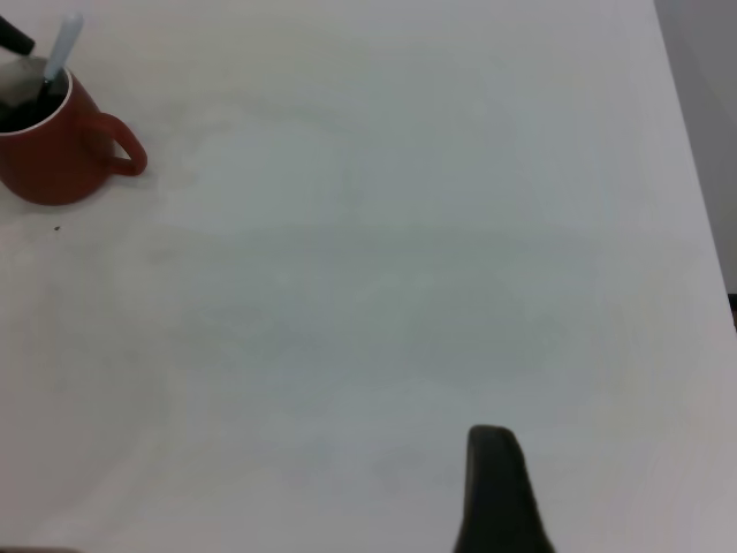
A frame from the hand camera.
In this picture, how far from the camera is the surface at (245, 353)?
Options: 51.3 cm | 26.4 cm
51.3 cm
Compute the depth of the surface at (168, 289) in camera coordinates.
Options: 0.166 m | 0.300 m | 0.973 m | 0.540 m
0.540 m
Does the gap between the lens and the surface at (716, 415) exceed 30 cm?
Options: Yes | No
Yes
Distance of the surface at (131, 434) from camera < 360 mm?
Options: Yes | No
No
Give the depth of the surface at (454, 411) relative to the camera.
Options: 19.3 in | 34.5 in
19.3 in
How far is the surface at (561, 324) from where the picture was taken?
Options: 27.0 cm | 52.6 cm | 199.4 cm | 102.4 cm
52.6 cm
